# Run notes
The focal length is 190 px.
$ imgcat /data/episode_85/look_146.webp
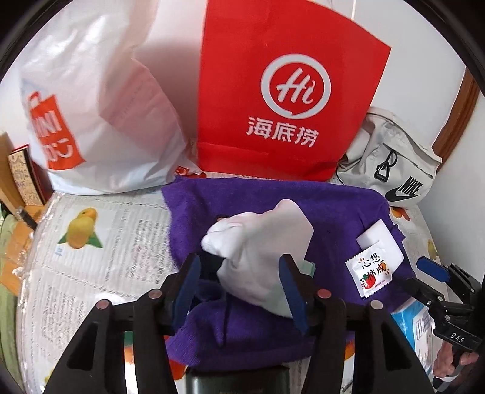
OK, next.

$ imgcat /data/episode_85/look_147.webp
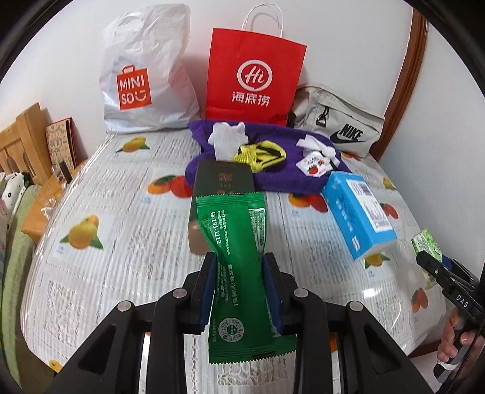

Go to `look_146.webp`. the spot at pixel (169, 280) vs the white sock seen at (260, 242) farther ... The white sock seen at (260, 242).
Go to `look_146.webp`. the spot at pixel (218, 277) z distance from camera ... 17 centimeters.
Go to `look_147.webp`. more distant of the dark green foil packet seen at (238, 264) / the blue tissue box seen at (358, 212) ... The blue tissue box.
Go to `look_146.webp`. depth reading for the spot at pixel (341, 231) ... 26 centimeters.
